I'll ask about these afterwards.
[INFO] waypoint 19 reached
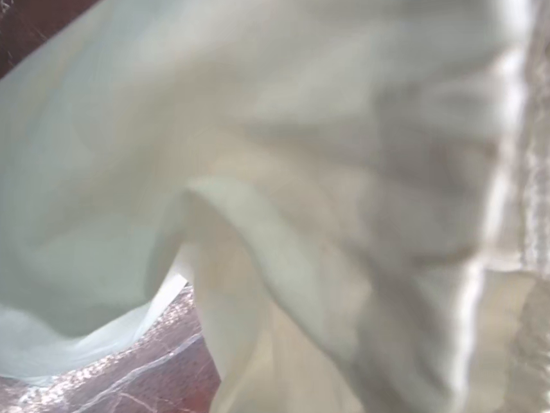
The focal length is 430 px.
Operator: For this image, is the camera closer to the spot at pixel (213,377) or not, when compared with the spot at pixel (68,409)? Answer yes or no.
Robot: no
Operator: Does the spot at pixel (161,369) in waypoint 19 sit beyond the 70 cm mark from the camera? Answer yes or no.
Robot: no
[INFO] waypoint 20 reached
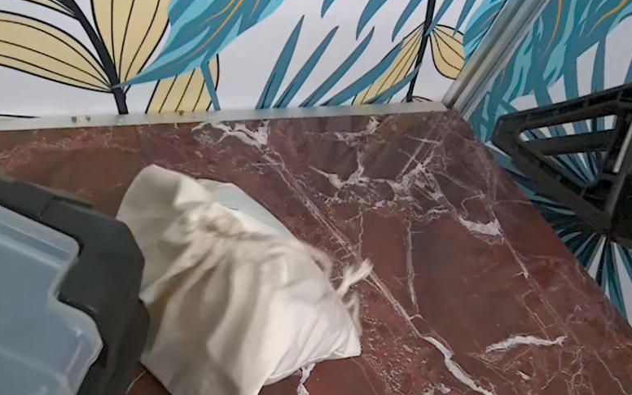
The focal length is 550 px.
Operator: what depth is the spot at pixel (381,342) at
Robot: about 49.3 cm
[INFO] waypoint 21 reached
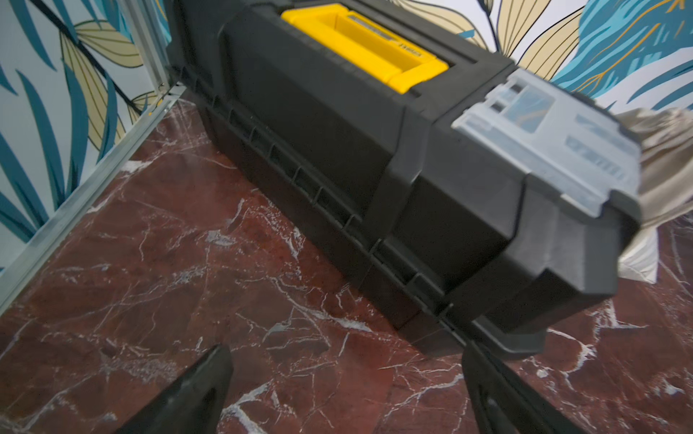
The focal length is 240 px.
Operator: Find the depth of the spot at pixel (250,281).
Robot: about 24.9 cm
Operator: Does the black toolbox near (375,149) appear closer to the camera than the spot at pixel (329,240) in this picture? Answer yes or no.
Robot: yes
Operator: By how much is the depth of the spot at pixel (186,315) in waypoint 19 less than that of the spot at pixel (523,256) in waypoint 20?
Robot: 33.3 cm
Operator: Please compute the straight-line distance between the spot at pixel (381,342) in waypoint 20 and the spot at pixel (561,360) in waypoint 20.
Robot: about 22.6 cm
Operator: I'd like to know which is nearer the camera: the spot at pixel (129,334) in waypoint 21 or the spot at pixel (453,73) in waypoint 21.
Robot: the spot at pixel (453,73) in waypoint 21
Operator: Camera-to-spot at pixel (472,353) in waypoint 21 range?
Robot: about 8.8 cm
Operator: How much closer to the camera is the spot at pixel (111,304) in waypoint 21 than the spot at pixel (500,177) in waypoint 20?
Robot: 56.9 cm
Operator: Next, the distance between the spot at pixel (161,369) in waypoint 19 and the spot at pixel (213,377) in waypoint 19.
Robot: about 4.8 cm
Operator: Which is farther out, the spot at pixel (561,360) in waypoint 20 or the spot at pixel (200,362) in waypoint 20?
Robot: the spot at pixel (561,360) in waypoint 20
